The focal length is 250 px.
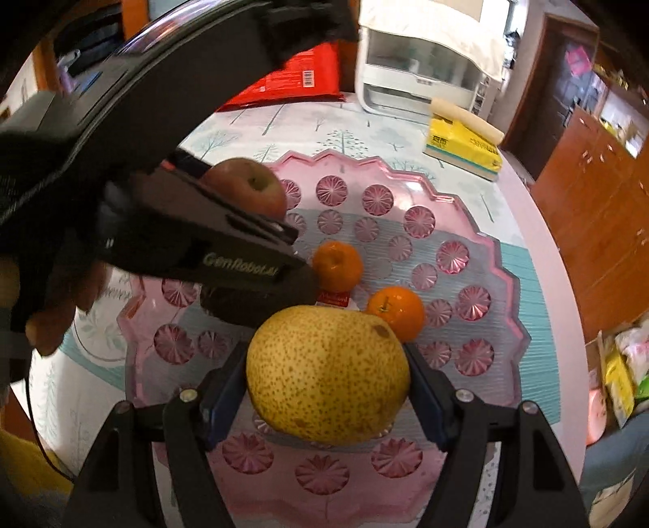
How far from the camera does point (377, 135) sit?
1.225 feet

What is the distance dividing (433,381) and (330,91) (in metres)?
0.578

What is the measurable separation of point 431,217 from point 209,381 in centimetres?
20.1

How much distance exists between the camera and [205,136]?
0.369 meters

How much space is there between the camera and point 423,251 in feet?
0.657

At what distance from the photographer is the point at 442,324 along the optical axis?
0.173 metres

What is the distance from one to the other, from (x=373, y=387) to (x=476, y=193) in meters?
0.355

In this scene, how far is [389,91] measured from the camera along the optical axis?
374 mm

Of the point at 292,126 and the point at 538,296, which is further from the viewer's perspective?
the point at 292,126

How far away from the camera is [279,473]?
0.324ft

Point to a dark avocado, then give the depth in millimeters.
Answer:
[243, 305], 148 millimeters

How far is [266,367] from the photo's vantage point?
0.083 meters

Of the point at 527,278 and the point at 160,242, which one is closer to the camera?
the point at 160,242

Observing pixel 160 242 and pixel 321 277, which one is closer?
pixel 160 242

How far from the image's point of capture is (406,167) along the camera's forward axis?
32.3 centimetres

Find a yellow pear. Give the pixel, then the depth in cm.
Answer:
[327, 374], 7.5 cm

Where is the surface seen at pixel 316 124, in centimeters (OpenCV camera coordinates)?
(-1.7, -28.0, 38.7)

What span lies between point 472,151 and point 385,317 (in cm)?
33.3

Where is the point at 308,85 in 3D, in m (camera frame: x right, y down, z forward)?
(-0.038, -0.417, 0.415)
